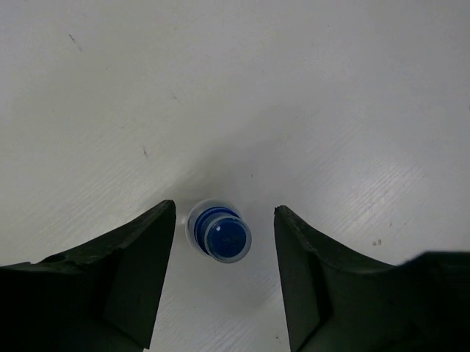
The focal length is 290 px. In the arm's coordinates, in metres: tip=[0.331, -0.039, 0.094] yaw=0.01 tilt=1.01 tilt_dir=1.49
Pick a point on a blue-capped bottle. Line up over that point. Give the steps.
Blue-capped bottle: pixel (217, 231)
Where the gripper would land: (223, 210)
Offset right in the image ≈ -0.006 m
Offset up in the image ≈ -0.008 m
Image right, in the arm's axes = (cos(yaw), sin(yaw)) = (cos(0.01), sin(0.01)) = (1.000, 0.010)
Image up, in the arm's axes = (-sin(yaw), cos(yaw)) = (-0.010, 1.000)
Move = offset right × image right + offset up × image up = -0.006 × (1.000, 0.010) + (-0.008) × (-0.010, 1.000) = (-0.006, -0.008) m
Goal = tip + move = (0.331, -0.039) + (-0.006, -0.008) = (0.325, -0.047) m
Length of the move = √((-0.006)² + (-0.008)²) = 0.010 m
Lined up before the move (within 0.02 m)? 0.010 < 0.02, so yes
